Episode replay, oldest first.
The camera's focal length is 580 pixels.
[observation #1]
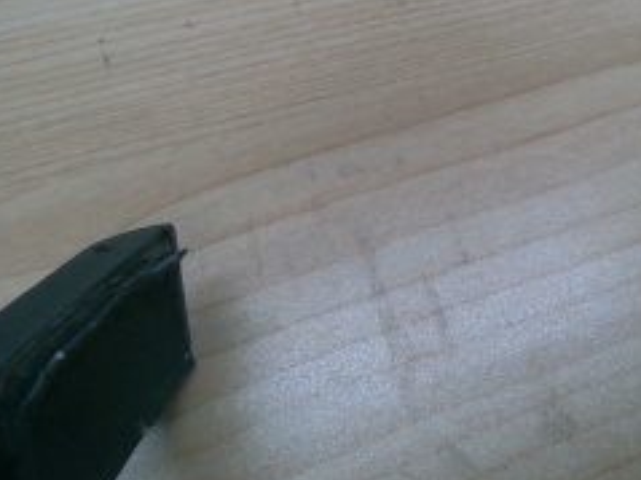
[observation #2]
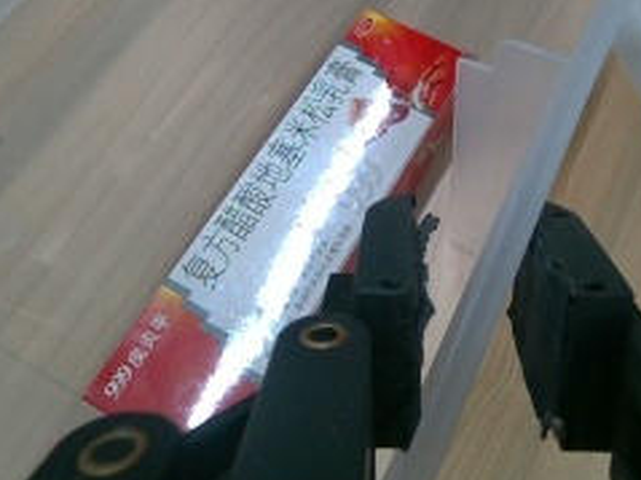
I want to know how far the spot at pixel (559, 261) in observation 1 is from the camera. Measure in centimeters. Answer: 9.9
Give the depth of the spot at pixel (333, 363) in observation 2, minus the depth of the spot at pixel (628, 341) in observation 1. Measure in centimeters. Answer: -2.4
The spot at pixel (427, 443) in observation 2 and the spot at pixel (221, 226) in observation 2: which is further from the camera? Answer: spot at pixel (221, 226) in observation 2
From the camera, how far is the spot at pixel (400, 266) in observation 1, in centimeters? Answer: 10.3
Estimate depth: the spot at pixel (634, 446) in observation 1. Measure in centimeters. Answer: 8.6
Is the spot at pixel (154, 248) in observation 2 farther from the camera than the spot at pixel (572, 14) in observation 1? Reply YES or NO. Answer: YES.
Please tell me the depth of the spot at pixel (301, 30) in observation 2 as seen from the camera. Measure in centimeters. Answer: 21.8
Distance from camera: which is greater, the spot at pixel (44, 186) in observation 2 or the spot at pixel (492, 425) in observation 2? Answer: spot at pixel (44, 186) in observation 2
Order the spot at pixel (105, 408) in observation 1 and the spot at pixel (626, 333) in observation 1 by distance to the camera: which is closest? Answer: spot at pixel (105, 408) in observation 1
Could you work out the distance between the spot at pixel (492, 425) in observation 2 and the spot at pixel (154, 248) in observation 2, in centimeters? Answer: 11.7
